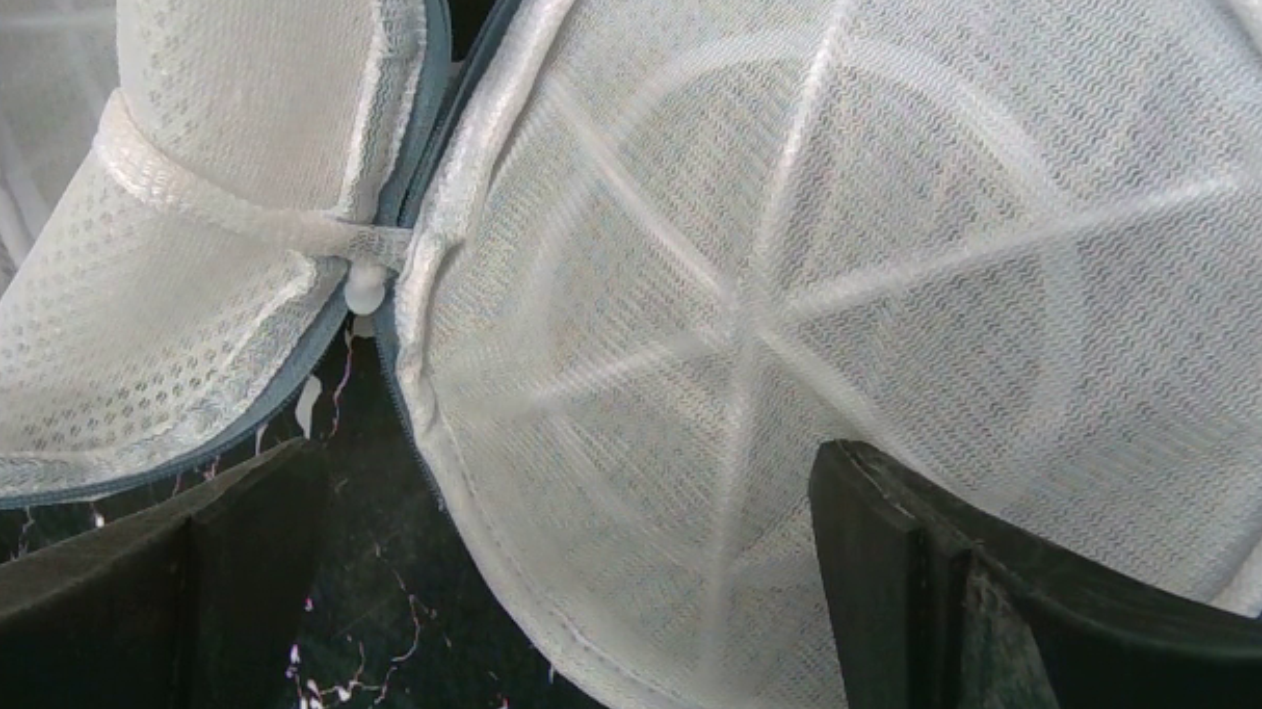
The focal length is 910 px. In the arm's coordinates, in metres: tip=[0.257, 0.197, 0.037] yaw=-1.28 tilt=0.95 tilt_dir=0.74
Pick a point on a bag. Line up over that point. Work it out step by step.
Bag: pixel (890, 163)
Where the gripper would land: (625, 442)
Offset right in the picture: about 0.048 m
Offset up in the picture: about 0.047 m
Picture right, in the arm's axes = (cos(yaw), sin(yaw)) = (cos(-1.28), sin(-1.28)) = (0.287, -0.958)
Picture up, in the arm's axes = (-sin(yaw), cos(yaw)) = (0.958, 0.287)
Move = offset right * picture right + offset up * picture up = 0.048 * (0.287, -0.958) + 0.047 * (0.958, 0.287) = (0.059, -0.032) m
New position = tip + move = (0.257, 0.197) + (0.059, -0.032) = (0.316, 0.165) m
Length of the move = sqrt(0.059^2 + (-0.032)^2) = 0.067 m
Already lined up (within 0.02 m)? 0.067 >= 0.02, so no
